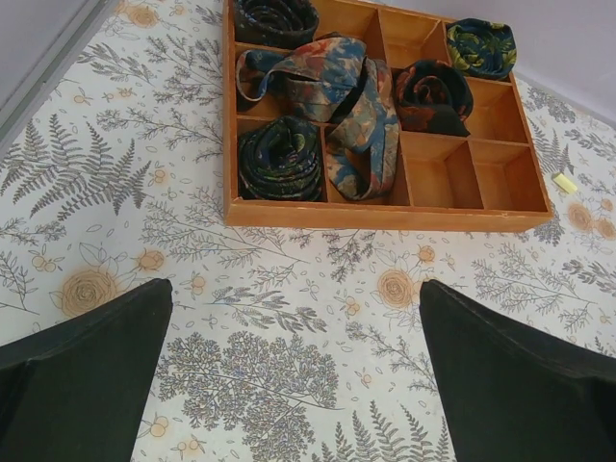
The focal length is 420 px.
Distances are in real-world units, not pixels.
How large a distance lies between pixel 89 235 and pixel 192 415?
0.569ft

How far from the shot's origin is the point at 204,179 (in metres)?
0.40

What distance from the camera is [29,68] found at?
1.259 feet

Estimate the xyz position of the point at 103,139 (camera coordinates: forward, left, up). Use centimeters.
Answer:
(38.1, 19.1, 8.6)

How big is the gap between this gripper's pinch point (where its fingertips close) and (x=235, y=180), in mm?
220

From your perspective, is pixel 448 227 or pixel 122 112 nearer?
pixel 122 112

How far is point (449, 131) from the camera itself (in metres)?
0.43

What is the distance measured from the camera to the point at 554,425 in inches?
2.80

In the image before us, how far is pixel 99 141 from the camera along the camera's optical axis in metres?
0.38

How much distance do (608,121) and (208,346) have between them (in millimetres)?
640

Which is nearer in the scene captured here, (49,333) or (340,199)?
(49,333)

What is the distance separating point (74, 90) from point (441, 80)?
0.37 metres

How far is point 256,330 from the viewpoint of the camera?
0.36 metres

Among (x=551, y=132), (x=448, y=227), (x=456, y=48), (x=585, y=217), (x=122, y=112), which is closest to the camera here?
(x=122, y=112)

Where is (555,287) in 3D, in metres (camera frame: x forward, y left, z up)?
(0.475, -0.283, -0.064)

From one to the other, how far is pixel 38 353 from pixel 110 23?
448mm

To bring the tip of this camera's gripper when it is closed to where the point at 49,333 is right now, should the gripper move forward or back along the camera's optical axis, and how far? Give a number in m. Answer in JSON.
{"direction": "back", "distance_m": 0.056}

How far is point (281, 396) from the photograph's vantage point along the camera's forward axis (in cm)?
35.0

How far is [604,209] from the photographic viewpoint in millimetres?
543

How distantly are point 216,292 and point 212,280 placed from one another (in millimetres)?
11

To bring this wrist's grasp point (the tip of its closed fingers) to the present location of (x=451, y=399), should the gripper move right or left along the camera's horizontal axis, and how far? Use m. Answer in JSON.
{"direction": "right", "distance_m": 0.046}

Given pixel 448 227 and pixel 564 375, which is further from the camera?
pixel 448 227

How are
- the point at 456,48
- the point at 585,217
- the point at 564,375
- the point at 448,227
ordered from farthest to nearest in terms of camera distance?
1. the point at 585,217
2. the point at 456,48
3. the point at 448,227
4. the point at 564,375

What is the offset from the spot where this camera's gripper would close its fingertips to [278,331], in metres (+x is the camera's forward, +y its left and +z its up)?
(0.219, 0.022, -0.068)

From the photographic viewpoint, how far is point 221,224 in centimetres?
38.6

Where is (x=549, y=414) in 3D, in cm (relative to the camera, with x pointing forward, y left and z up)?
(7.3, -4.3, -3.2)

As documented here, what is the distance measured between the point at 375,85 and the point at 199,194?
196mm
